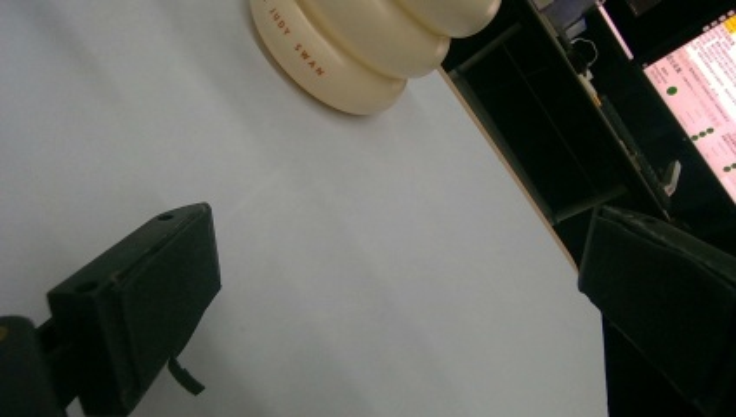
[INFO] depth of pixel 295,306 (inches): 5.3
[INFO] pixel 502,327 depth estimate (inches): 9.1
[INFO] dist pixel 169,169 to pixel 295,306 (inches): 2.5
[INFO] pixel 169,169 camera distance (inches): 4.9
